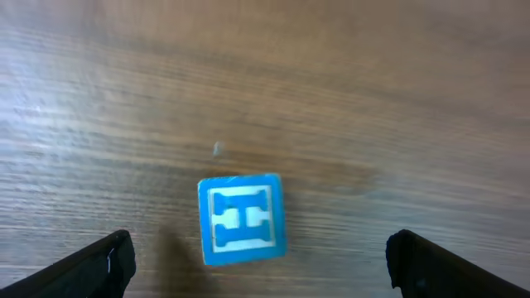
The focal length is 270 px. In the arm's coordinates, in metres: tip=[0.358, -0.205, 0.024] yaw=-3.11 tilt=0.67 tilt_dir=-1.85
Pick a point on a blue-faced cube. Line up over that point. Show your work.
Blue-faced cube: pixel (240, 199)
Going straight down, the gripper lands at: (261, 243)
Offset right in the image ~ -0.008 m
Offset up in the image ~ 0.015 m
Image right, in the arm's axes = (cos(yaw), sin(yaw)) = (cos(-3.11), sin(-3.11)) = (-1.000, -0.032)
Image up, in the arm's axes = (-sin(yaw), cos(yaw)) = (0.032, -1.000)
Move = offset right * image right + offset up * image up = -0.008 * (-1.000, -0.032) + 0.015 * (0.032, -1.000) = (0.008, -0.015) m
Goal = tip + move = (0.358, -0.205) + (0.008, -0.015) = (0.366, -0.220) m
Distance to move = sqrt(0.008**2 + (-0.015)**2) = 0.017 m
Lined up before the move (within 0.02 m)? 0.017 < 0.02, so yes
